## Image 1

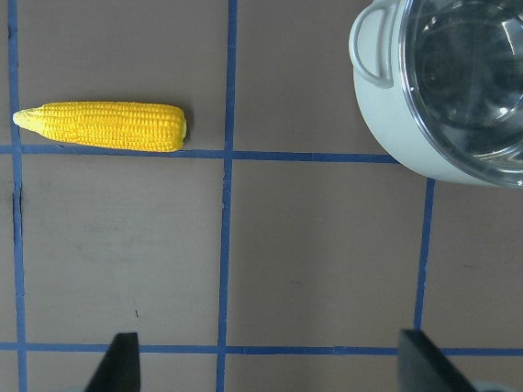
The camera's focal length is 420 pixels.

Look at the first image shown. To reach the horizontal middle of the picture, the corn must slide right.
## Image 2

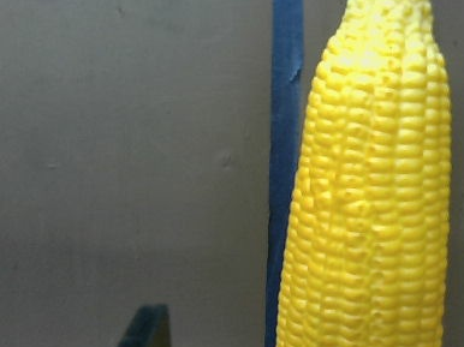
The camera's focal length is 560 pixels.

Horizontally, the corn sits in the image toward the right.
